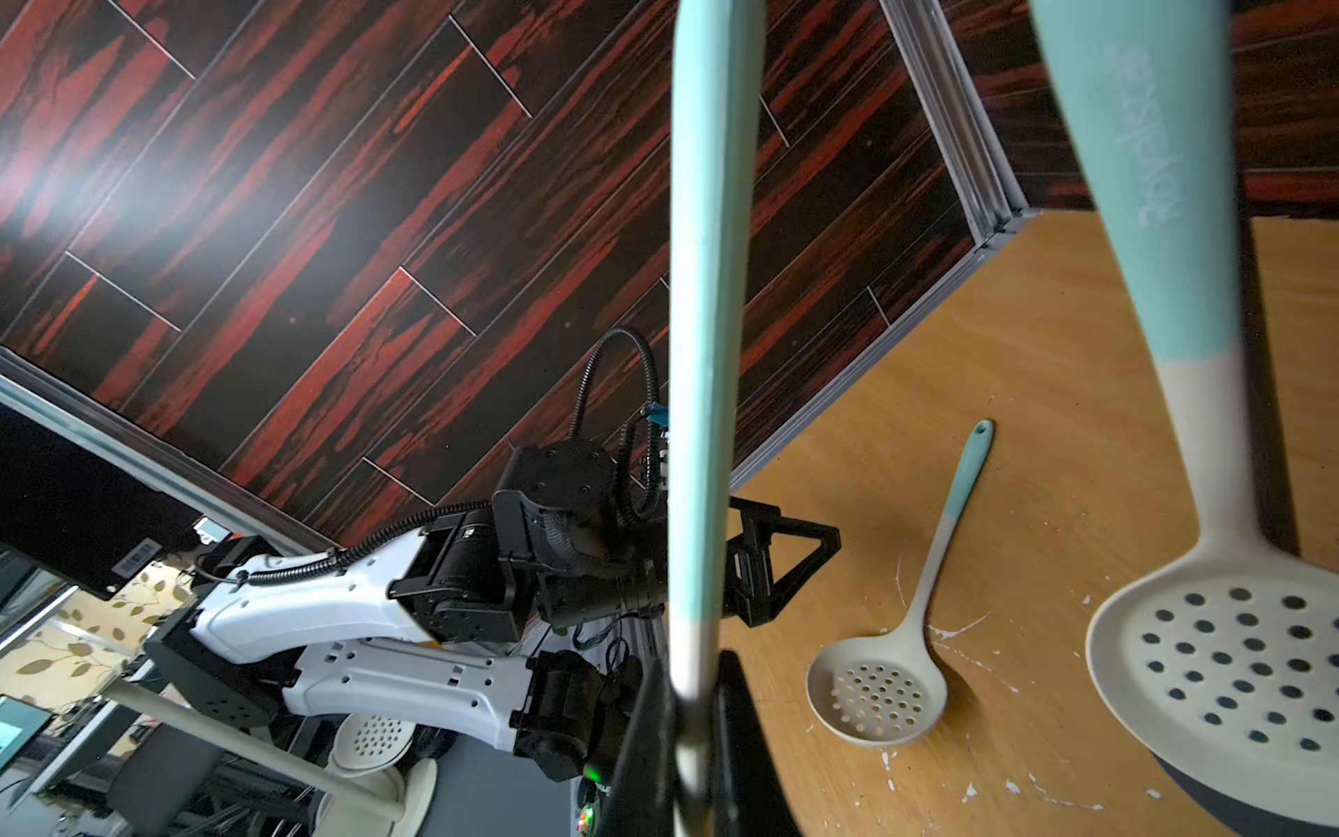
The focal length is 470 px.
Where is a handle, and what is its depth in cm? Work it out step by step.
Location: (983, 434)
Opposite edges: (910, 624), (987, 419)
Apparent size = sqrt((987 - 910)^2 + (624 - 419)^2) = 219 px
Actual size: about 20.9 cm
Depth = focal length * actual size / apparent size = 470 * 20.9 / 219 = 44.9 cm
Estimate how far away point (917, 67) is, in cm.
58.4
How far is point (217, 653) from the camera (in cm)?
35.1
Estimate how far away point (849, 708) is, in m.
0.36
